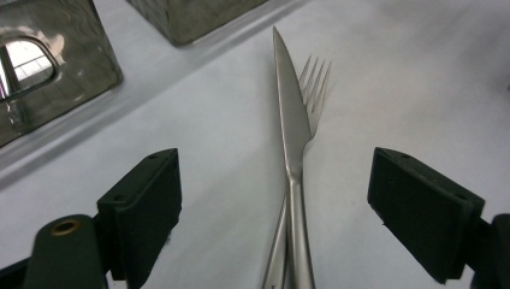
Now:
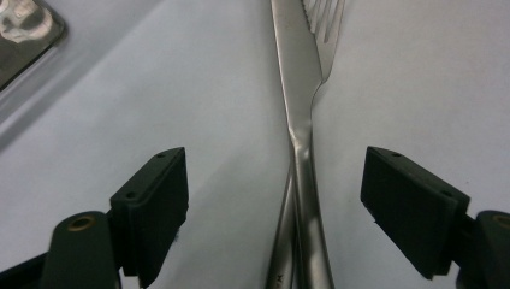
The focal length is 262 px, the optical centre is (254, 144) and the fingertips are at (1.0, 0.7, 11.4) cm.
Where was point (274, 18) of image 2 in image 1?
[279, 90]
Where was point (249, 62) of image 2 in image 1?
[257, 119]
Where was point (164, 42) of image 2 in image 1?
[195, 97]
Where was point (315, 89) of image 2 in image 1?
[305, 142]
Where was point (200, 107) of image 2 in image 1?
[217, 147]
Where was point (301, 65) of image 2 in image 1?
[296, 124]
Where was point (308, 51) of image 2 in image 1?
[301, 115]
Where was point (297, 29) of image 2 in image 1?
[294, 100]
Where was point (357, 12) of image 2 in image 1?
[335, 96]
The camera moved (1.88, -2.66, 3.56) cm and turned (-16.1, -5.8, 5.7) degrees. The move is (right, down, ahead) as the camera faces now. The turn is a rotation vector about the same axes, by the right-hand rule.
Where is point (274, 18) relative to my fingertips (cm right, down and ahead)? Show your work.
In image 1: (279, 90)
Lens distortion: small
With the camera's turn undone = (279, 90) rotated by (16.1, 5.8, -5.7) degrees = (300, 1)
Parallax in x = 300 - 274 = 26 px
Pixels from centre = 300 - 254 = 46 px
Depth = (focal length · move right - pixels from centre · move ahead) / parallax = (262 · 1.88 - 46 · 3.56) / 26 = (492.56 - 163.76) / 26 = 328.8 / 26 = 12.6 cm
Right of the camera = (x - centre x) · depth / focal length = (274 - 254) · 12.6 / 262 = 1.0 cm
Down from the camera = (y - centre y) · depth / focal length = (18 - 144) · 12.6 / 262 = -6.1 cm
From the fingertips = (right, down, depth) - fingertips = (1.0, -6.1, 12.6) - (1.0, 0.7, 11.4) = (0.0, -6.8, 1.2) cm
If I closed now, would that point be between the fingertips? no
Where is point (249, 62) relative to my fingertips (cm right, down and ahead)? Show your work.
In image 1: (257, 119)
Lens distortion: small
With the camera's turn undone = (257, 119) rotated by (16.1, 5.8, -5.7) degrees = (278, 39)
Parallax in x = 278 - 249 = 29 px
Pixels from centre = 278 - 254 = 24 px
Depth = (focal length · move right - pixels from centre · move ahead) / parallax = (262 · 1.88 - 24 · 3.56) / 29 = (492.56 - 85.44) / 29 = 407.12 / 29 = 14.0 cm
Right of the camera = (x - centre x) · depth / focal length = (249 - 254) · 14.0 / 262 = -0.3 cm
Down from the camera = (y - centre y) · depth / focal length = (62 - 144) · 14.0 / 262 = -4.4 cm
From the fingertips = (right, down, depth) - fingertips = (-0.3, -4.4, 14.0) - (1.0, 0.7, 11.4) = (-1.3, -5.1, 2.6) cm
If I closed now, would that point be between the fingertips? no
